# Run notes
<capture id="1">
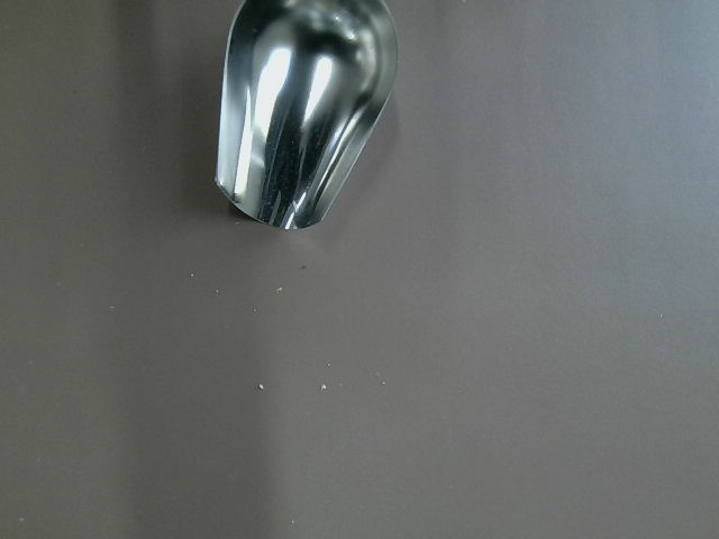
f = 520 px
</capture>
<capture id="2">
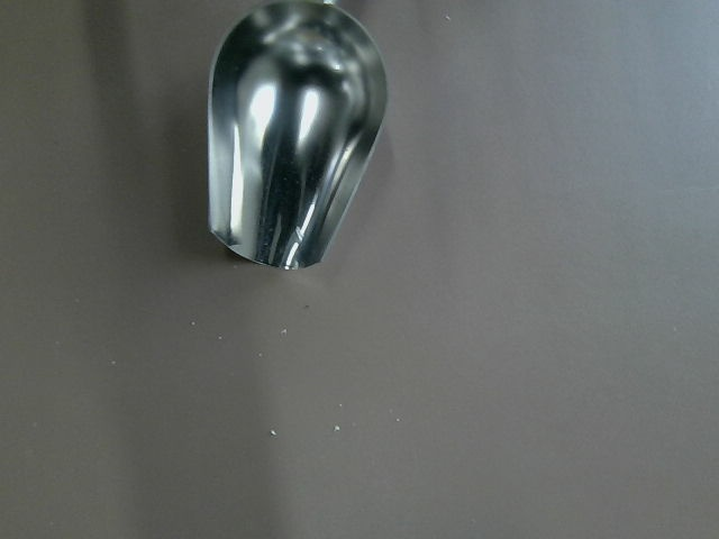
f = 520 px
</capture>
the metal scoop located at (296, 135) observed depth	29 cm
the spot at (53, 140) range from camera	31 cm
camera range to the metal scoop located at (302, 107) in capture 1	31 cm
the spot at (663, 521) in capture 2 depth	33 cm
